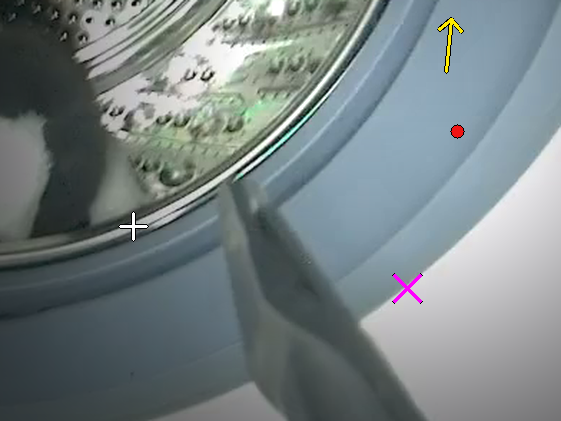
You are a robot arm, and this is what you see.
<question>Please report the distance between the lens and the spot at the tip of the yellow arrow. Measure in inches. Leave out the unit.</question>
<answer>9.9</answer>
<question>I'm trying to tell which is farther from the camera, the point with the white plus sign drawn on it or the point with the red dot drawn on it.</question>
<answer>point with the white plus sign drawn on it</answer>
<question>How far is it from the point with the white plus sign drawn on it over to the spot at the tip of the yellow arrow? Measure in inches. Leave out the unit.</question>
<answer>6.2</answer>
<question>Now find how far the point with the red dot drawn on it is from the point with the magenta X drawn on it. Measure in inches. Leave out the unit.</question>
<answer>2.5</answer>
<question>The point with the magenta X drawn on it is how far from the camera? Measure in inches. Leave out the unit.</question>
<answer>11.1</answer>
